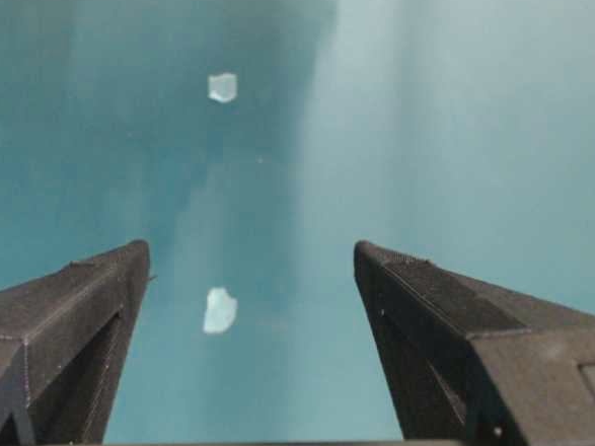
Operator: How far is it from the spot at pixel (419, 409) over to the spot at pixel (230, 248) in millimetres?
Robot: 150 mm
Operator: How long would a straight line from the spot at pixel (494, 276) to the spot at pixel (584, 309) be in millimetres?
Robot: 41 mm
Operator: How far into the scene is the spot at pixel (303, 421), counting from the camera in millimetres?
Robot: 247 mm
